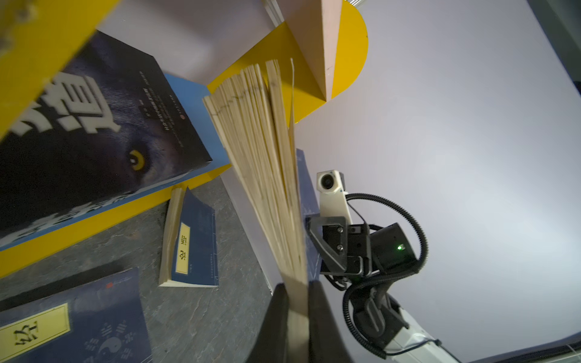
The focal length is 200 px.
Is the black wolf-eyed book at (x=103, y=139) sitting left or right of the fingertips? Left
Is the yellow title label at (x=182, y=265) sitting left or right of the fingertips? Left
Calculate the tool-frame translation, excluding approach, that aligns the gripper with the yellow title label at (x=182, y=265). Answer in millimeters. Left by 210 mm, down by 226 mm
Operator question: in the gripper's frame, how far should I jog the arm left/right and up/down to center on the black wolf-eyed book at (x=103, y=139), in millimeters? Left by 154 mm, up by 40 mm
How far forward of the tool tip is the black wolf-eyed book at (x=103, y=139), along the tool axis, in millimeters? About 103 mm
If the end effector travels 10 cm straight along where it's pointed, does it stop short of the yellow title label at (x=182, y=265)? Yep
